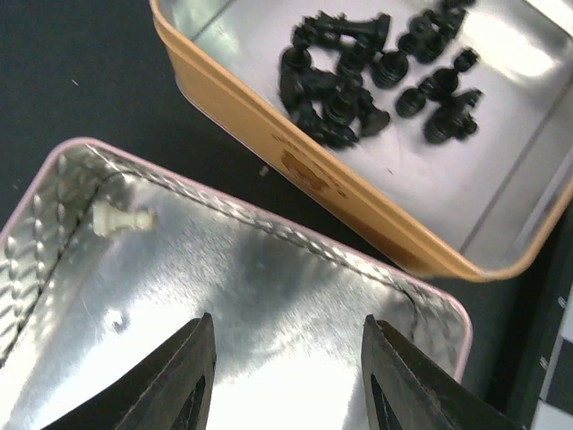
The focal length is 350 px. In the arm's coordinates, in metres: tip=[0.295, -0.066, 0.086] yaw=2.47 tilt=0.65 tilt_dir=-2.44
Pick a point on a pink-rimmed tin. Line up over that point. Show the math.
Pink-rimmed tin: pixel (234, 270)
Spot straight below the gripper: (268, 314)
Error right in the picture ≈ -0.017 m
Error up in the picture ≈ 0.021 m
Picture right, in the arm's axes = (cos(yaw), sin(yaw)) = (cos(2.47), sin(2.47)) = (-0.783, 0.622)
Picture up, in the arm's axes = (-sin(yaw), cos(yaw)) = (-0.622, -0.783)
Move = error right × picture right + error up × picture up = -0.017 × (-0.783, 0.622) + 0.021 × (-0.622, -0.783) = (0.000, -0.027) m
New position = tip + move = (0.295, -0.066) + (0.000, -0.027) = (0.295, -0.093) m
Distance to move = √(0.000² + (-0.027)²) = 0.027 m
Lined up already (within 0.02 m)? 0.027 ≥ 0.02, so no
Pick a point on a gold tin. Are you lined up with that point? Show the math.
Gold tin: pixel (295, 152)
Spot straight below the gripper: (268, 314)
Error right in the picture ≈ 0.008 m
Error up in the picture ≈ 0.070 m
Picture right, in the arm's axes = (cos(yaw), sin(yaw)) = (cos(2.47), sin(2.47)) = (-0.783, 0.622)
Picture up, in the arm's axes = (-sin(yaw), cos(yaw)) = (-0.622, -0.783)
Move = error right × picture right + error up × picture up = 0.008 × (-0.783, 0.622) + 0.070 × (-0.622, -0.783) = (-0.050, -0.050) m
New position = tip + move = (0.295, -0.066) + (-0.050, -0.050) = (0.245, -0.116) m
Distance to move = √((-0.050)² + (-0.050)²) = 0.071 m
Lined up (within 0.02 m)? 0.071 ≥ 0.02, so no
